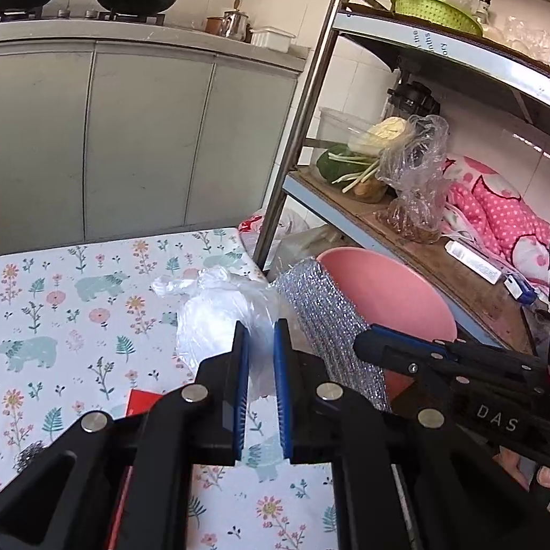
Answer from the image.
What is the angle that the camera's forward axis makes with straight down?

Approximately 54 deg

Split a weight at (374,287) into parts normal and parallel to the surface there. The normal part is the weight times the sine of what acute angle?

Approximately 9 deg

